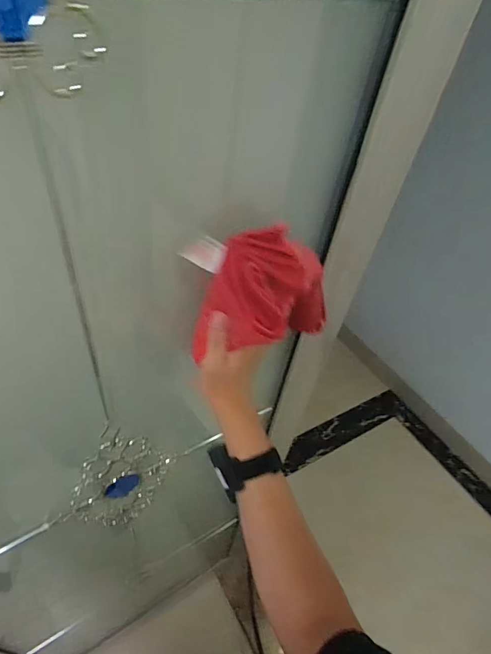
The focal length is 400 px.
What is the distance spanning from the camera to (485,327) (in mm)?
388

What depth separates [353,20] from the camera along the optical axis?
33.4cm

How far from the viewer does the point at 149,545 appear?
135.0 cm

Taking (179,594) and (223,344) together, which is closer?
(223,344)

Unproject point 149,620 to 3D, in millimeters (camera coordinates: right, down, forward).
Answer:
(-315, 957, 1251)

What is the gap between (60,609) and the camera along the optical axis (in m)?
1.232

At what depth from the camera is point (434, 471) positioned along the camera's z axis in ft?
5.656

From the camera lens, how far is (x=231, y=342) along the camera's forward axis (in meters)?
0.388

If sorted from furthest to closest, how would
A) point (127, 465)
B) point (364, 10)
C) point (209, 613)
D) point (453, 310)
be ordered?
1. point (209, 613)
2. point (127, 465)
3. point (453, 310)
4. point (364, 10)

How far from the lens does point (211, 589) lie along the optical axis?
1.314 m

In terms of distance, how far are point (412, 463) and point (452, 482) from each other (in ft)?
0.693

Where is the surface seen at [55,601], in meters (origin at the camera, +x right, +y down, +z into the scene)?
(-0.622, 0.896, 1.234)

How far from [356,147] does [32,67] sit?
0.291m

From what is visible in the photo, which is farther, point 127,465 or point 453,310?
point 127,465

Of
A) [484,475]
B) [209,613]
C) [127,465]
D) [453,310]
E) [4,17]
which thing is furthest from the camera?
[484,475]

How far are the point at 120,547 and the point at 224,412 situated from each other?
1202mm

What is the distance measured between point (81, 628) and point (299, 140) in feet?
5.087

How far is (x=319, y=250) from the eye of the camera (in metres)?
0.470

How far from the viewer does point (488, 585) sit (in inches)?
61.30

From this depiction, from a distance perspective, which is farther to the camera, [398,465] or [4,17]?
[398,465]

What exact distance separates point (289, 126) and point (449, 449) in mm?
1719

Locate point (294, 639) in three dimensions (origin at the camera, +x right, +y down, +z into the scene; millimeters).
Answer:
(45, 296, 373)

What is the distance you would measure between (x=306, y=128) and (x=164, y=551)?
140.6cm
